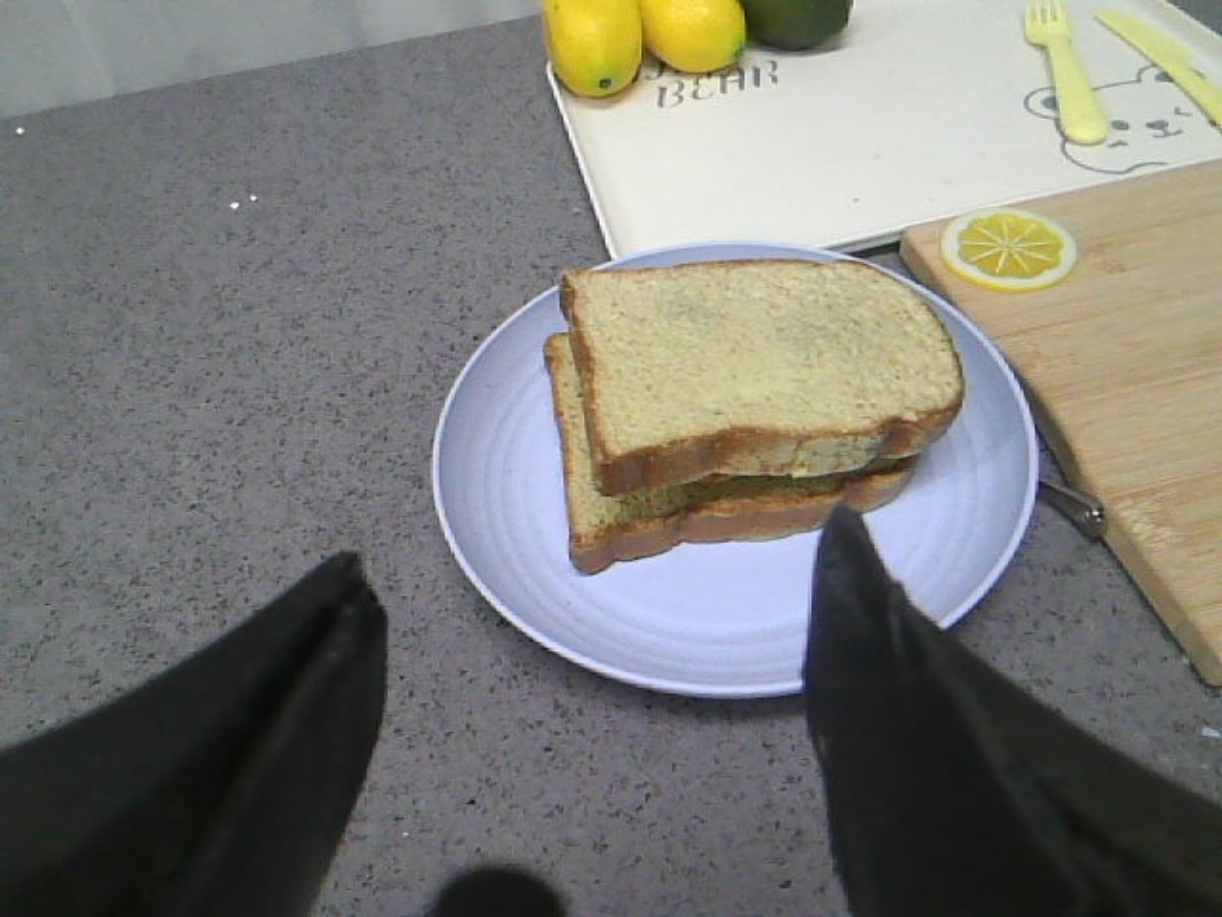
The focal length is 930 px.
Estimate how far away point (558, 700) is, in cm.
32.2
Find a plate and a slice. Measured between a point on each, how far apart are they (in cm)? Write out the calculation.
Plate: pixel (697, 619), depth ≈ 33.4 cm
Slice: pixel (722, 367), depth ≈ 33.9 cm
Difference in the image plane ≈ 9.1 cm
Depth difference = 33.9 − 33.4 = 0.5 cm
Distance = √(difference in the image plane² + depth difference²) = √(9.1² + 0.5²) = 9.1 cm
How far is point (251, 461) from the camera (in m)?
0.42
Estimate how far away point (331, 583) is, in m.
0.10
